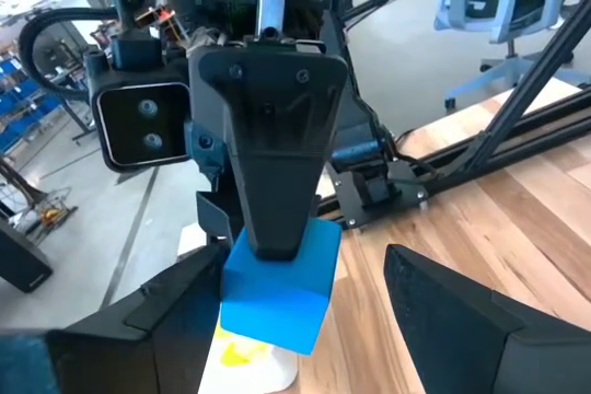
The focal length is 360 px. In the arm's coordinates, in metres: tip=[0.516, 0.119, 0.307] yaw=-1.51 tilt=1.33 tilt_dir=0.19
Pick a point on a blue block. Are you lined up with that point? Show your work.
Blue block: at (278, 287)
Where the gripper would land, going straight down: (312, 263)
Error right in the picture ≈ -0.010 m
Error up in the picture ≈ -0.007 m
Picture right, in the arm's axes = (cos(yaw), sin(yaw)) = (cos(-1.51), sin(-1.51)) = (0.061, -0.998)
Picture up, in the arm's axes = (-sin(yaw), cos(yaw)) = (0.998, 0.061)
Move = error right × picture right + error up × picture up = -0.010 × (0.061, -0.998) + (-0.007) × (0.998, 0.061) = (-0.008, 0.010) m
Target = tip + move = (0.516, 0.119) + (-0.008, 0.010) = (0.508, 0.129) m
Length of the move = √((-0.008)² + 0.010²) = 0.013 m
Lined up (within 0.02 m)? 0.013 < 0.02, so yes
